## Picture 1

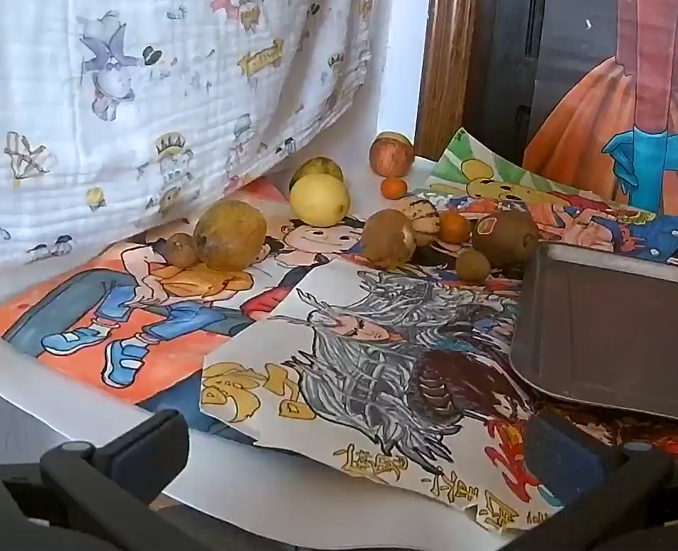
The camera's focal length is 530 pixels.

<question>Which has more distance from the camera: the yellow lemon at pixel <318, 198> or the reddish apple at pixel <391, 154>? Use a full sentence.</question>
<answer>Of the pair the reddish apple at pixel <391, 154> and the yellow lemon at pixel <318, 198>, the one farther out is the reddish apple.</answer>
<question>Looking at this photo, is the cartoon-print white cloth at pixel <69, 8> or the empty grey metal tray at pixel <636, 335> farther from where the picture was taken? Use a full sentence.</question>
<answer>As for the cartoon-print white cloth at pixel <69, 8> and the empty grey metal tray at pixel <636, 335>, the farther away is the empty grey metal tray.</answer>
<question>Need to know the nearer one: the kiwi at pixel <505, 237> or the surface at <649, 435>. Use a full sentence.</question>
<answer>Of the kiwi at pixel <505, 237> and the surface at <649, 435>, the lower depth value goes to the surface at <649, 435>.</answer>
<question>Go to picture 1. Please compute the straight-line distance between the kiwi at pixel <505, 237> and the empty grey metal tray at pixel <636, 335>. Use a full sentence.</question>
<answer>Measured in 3D, the distance from the kiwi at pixel <505, 237> to the empty grey metal tray at pixel <636, 335> is 14.6 cm.</answer>
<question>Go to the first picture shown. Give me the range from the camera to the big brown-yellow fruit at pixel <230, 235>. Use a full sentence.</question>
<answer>The z-distance from the camera to the big brown-yellow fruit at pixel <230, 235> is 37.5 cm.</answer>
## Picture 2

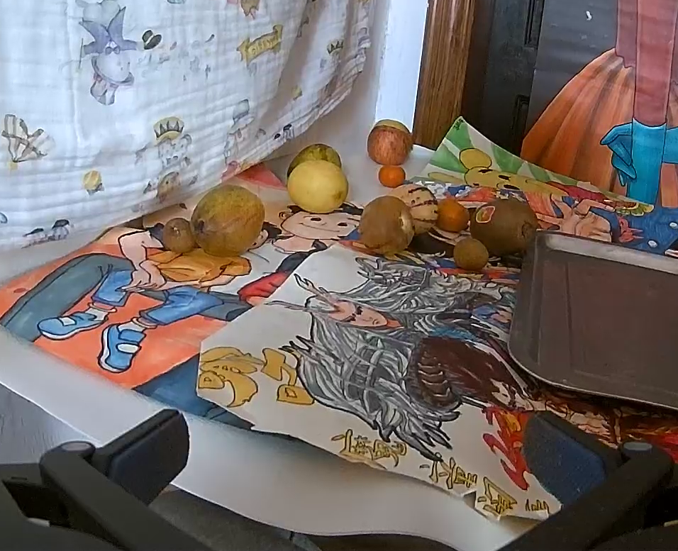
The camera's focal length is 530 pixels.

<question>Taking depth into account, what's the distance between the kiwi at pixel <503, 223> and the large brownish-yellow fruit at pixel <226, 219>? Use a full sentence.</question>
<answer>The large brownish-yellow fruit at pixel <226, 219> lies at a distance from the kiwi at pixel <503, 223> of about 23.8 cm.</answer>
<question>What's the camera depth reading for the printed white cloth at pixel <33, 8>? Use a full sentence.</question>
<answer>Judging by eye, the printed white cloth at pixel <33, 8> is 24.2 cm from the camera.</answer>
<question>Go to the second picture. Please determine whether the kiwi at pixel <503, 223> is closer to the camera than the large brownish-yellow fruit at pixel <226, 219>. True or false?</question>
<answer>false</answer>
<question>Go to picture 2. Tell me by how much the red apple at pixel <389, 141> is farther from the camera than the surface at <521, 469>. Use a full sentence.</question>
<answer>Seen from the camera, the red apple at pixel <389, 141> lies further off than the surface at <521, 469> by about 53.7 cm.</answer>
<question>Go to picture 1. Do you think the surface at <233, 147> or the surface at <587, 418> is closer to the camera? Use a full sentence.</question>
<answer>Between the surface at <587, 418> and the surface at <233, 147>, the nearer to the camera turns out to be the surface at <587, 418>.</answer>
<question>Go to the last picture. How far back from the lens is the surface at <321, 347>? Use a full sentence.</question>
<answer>The surface at <321, 347> is at a depth of 28.7 cm.</answer>
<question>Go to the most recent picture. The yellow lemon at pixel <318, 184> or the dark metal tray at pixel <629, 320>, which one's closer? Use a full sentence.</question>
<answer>Between the yellow lemon at pixel <318, 184> and the dark metal tray at pixel <629, 320>, the nearer to the camera turns out to be the dark metal tray.</answer>
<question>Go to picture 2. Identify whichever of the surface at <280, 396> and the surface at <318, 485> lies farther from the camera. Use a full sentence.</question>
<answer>Out of the surface at <280, 396> and the surface at <318, 485>, the one further from the camera is the surface at <280, 396>.</answer>
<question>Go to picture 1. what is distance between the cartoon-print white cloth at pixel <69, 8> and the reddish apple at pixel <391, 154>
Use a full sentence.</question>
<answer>Going straight from the cartoon-print white cloth at pixel <69, 8> to the reddish apple at pixel <391, 154> covers 55.0 cm.</answer>
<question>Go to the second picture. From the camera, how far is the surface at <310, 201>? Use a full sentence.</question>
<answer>In camera coordinates, the surface at <310, 201> has a depth of 50.8 cm.</answer>
